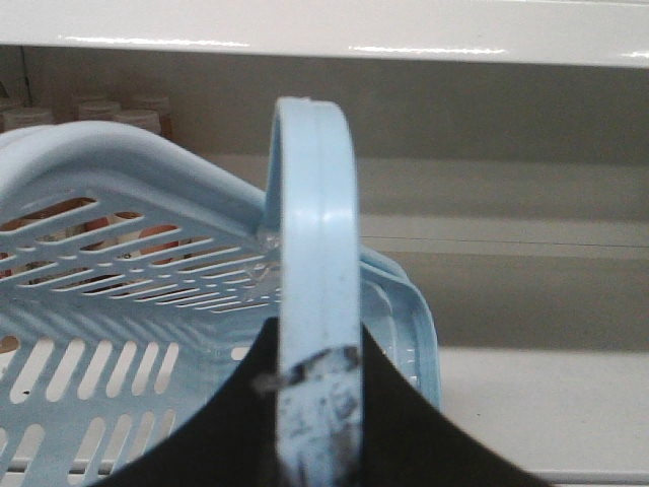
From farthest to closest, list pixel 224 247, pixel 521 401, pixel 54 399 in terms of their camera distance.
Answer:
pixel 521 401 > pixel 54 399 > pixel 224 247

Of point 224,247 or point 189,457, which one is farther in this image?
point 224,247

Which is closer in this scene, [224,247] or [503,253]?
[224,247]

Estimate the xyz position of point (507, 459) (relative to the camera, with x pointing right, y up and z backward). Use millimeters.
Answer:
(139, -170, -358)

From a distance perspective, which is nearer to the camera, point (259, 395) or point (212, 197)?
point (259, 395)

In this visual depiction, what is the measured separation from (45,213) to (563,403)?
413 millimetres

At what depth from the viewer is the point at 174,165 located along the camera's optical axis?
0.142 meters

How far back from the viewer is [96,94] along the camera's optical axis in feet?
1.791

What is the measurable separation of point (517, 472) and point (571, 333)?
1.660 ft

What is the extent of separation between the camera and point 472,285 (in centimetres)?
57.5

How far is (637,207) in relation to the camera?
642mm

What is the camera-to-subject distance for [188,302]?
30.1 cm

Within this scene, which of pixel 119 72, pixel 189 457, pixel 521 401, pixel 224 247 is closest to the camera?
pixel 189 457

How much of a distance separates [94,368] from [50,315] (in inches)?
1.83

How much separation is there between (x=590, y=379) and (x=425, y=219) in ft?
0.900

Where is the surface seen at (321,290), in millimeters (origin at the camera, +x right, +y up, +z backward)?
(2, -12, -84)

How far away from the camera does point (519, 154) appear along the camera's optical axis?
617 mm

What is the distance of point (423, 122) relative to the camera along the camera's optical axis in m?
0.602

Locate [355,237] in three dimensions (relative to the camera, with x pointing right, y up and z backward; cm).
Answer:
(0.8, -0.3, -8.8)

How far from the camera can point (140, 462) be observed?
0.064 meters

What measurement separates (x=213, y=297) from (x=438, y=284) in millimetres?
339

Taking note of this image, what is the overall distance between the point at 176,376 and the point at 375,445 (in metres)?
0.287

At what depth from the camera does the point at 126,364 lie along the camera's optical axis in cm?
29.9
